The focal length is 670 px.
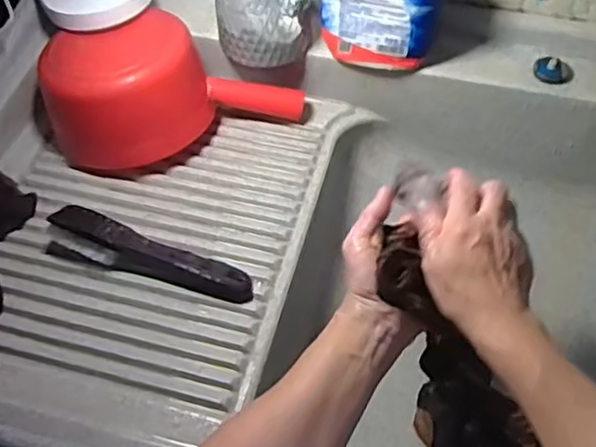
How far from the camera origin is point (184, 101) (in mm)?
693

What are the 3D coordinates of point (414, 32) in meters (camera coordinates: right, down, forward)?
(0.122, -0.202, 0.689)

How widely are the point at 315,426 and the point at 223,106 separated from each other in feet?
1.380

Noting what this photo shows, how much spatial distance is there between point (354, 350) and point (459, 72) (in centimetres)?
36.5

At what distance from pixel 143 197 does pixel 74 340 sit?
0.164 m

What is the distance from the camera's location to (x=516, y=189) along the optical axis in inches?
32.59

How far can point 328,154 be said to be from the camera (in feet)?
2.481

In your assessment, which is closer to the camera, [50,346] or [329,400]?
[329,400]

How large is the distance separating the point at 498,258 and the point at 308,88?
0.361 m

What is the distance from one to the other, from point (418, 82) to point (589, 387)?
0.398 m

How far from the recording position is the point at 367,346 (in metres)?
0.523

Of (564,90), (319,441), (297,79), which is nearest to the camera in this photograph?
(319,441)

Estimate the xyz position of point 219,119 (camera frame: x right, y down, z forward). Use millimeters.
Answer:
(-93, -124, 782)

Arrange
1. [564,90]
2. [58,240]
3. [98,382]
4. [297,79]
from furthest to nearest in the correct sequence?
[297,79], [564,90], [58,240], [98,382]

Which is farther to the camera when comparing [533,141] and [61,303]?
[533,141]

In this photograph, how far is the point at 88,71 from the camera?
2.137ft

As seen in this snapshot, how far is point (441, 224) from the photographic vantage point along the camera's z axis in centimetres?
54.6

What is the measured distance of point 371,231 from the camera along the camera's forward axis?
549 mm

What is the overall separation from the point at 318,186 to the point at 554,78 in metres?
0.282

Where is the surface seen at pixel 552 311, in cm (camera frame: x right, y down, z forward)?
(30.0, 10.3, 79.5)

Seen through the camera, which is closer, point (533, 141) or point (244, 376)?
point (244, 376)

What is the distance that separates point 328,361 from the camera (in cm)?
51.0

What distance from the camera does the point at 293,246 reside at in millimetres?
680
